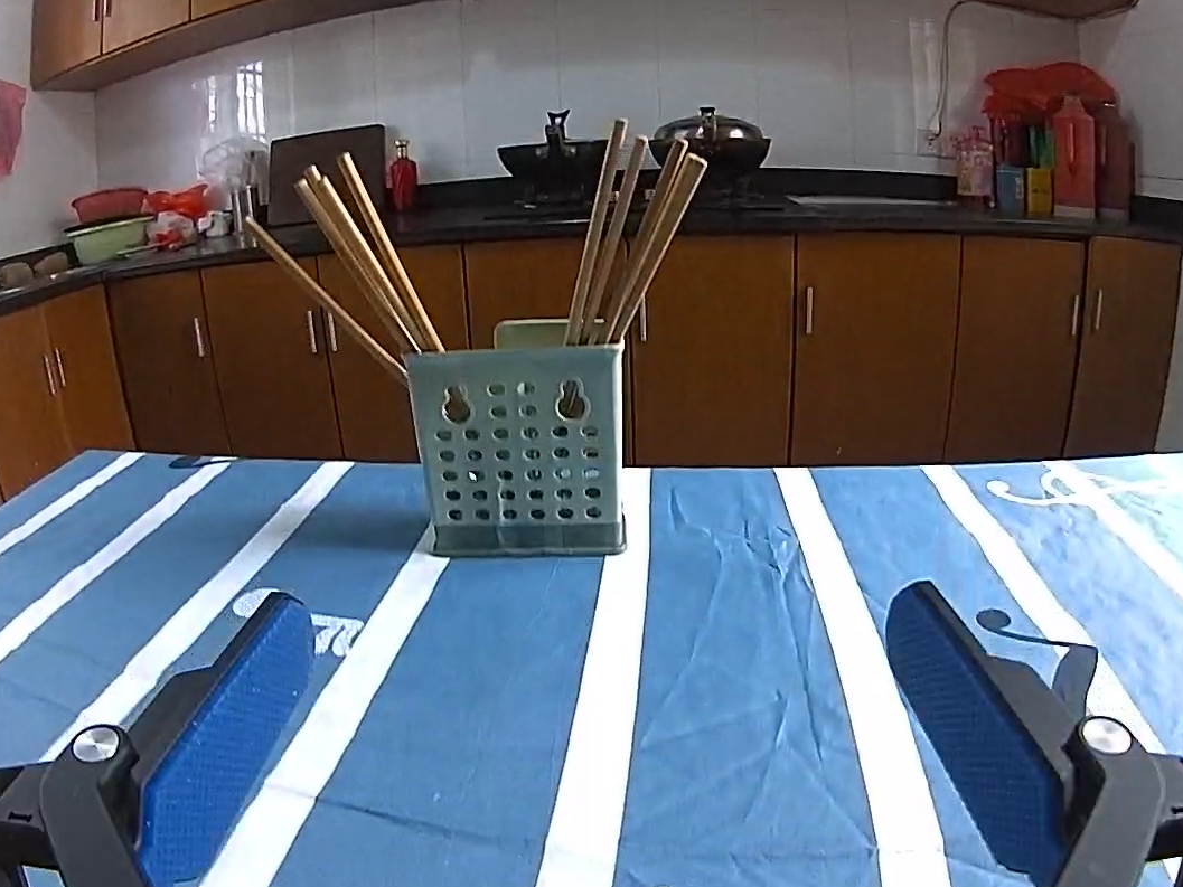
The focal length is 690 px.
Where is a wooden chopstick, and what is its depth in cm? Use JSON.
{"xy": [376, 232], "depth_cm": 36.0}
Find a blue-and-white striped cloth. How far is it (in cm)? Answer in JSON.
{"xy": [668, 752], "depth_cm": 27.6}
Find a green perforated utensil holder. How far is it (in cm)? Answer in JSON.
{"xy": [519, 428], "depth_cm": 41.2}
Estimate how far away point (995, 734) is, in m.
0.07
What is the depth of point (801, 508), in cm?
49.1
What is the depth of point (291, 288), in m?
1.58
